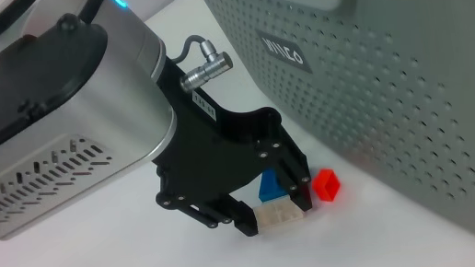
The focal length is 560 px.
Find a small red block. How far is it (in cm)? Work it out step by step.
Position in the image: (326, 182)
Endpoints: (318, 172), (334, 199)
Span in the image = sqrt((334 - 318)^2 + (199 - 172)^2) = 31 px
True span ≈ 2.0 cm
Depth = focal length * true span / span in the image = 560 * 2.0 / 31 = 36.1 cm
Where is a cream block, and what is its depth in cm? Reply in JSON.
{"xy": [281, 217], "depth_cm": 37.1}
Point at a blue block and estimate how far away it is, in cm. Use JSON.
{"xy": [271, 185], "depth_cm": 39.0}
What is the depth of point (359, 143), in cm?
32.8
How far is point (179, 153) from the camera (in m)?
0.29
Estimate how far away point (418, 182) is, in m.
0.30
